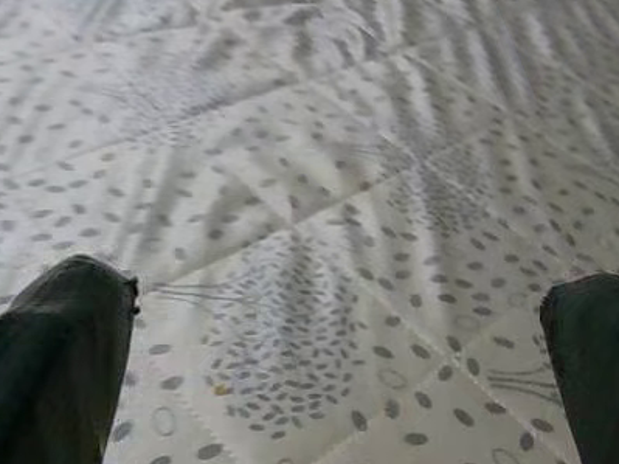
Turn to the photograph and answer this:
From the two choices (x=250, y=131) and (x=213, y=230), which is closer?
(x=213, y=230)

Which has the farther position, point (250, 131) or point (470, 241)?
point (250, 131)

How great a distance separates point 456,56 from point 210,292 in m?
0.298

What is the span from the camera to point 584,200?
0.369m

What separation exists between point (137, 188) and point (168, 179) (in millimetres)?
17

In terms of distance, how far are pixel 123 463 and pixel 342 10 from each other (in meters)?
0.394

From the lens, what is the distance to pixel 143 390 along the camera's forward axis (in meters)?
0.230

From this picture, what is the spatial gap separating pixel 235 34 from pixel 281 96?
8.0cm

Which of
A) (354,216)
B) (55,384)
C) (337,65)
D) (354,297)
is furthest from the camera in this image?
(337,65)

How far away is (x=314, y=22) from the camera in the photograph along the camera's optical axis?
0.477 metres

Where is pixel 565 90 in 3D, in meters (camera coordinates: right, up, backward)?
(0.184, 0.101, -0.468)

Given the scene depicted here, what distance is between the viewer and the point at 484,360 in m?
0.268

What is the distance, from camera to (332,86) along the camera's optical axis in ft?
1.355

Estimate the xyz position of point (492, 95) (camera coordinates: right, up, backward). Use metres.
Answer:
(0.125, 0.093, -0.442)

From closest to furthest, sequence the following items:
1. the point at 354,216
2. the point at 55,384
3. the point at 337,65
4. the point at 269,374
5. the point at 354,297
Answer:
1. the point at 55,384
2. the point at 269,374
3. the point at 354,297
4. the point at 354,216
5. the point at 337,65

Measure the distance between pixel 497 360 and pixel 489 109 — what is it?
8.28 inches

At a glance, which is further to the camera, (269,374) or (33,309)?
(269,374)

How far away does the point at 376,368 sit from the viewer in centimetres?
25.6

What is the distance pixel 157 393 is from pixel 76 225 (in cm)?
9.6

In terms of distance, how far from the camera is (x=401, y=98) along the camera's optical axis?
0.416 metres

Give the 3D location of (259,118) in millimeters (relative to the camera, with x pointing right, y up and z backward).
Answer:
(-29, 65, -372)

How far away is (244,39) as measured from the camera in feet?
1.441

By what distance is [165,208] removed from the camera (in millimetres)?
303
